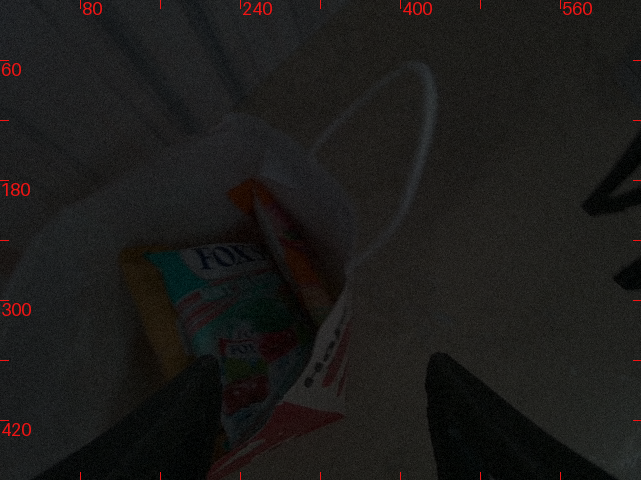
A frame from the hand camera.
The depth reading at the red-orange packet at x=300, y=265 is 0.285 m.
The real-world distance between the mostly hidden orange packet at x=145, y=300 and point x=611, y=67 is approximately 0.599 m.
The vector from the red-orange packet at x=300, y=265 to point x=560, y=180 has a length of 0.351 m.
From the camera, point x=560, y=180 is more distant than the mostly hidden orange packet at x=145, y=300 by 0.166 m.
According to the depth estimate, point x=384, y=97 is 0.526 m from the camera.
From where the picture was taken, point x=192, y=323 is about 0.260 m away.
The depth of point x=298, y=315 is 0.323 m.
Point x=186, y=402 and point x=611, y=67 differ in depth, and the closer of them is point x=186, y=402.
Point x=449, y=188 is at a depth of 0.470 m.
